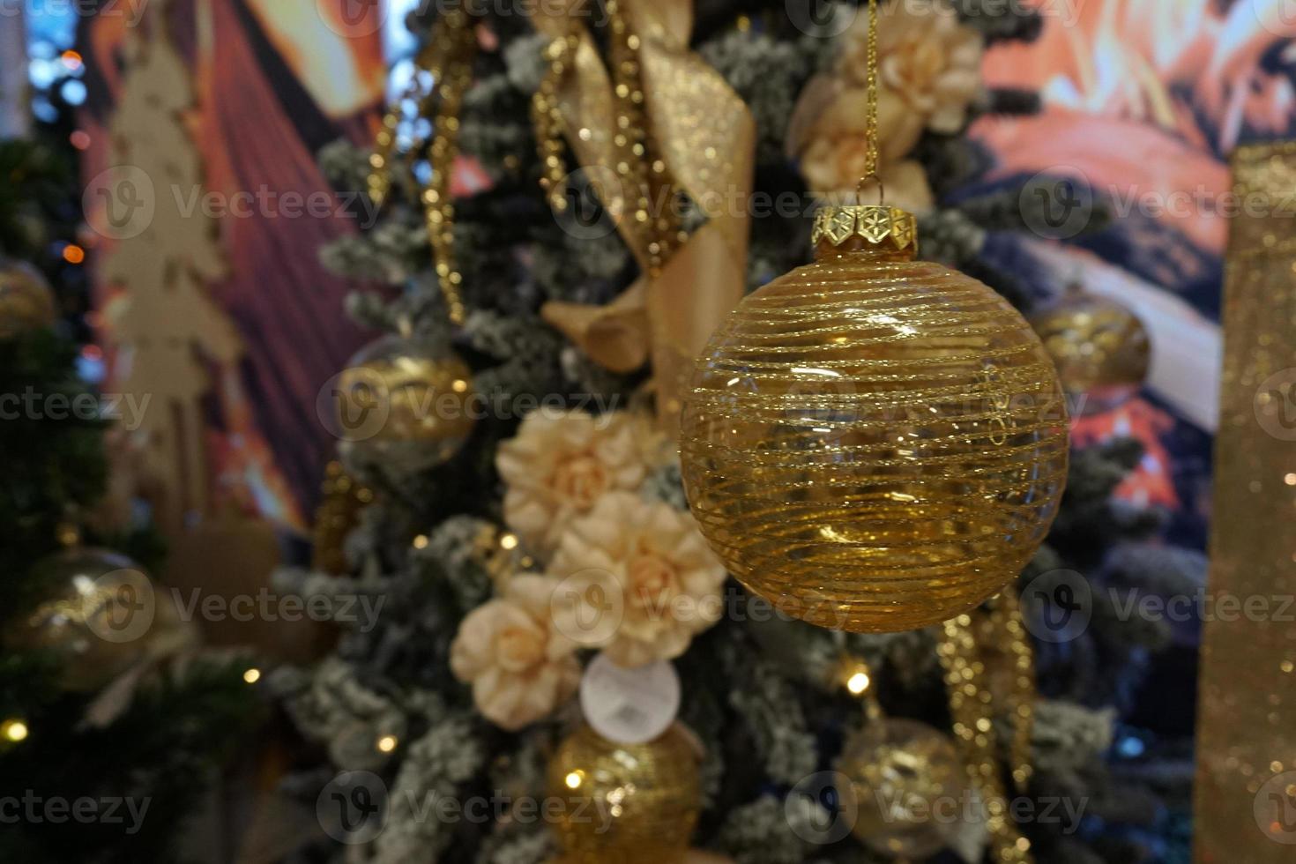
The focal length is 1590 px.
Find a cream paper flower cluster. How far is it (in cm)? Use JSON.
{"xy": [586, 568], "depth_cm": 51.2}
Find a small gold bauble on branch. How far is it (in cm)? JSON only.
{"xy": [875, 435], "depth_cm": 35.5}
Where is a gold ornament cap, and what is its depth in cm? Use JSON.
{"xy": [865, 231], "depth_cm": 37.7}
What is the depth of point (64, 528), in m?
0.629
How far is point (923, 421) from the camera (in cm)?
35.4
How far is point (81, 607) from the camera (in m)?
0.601
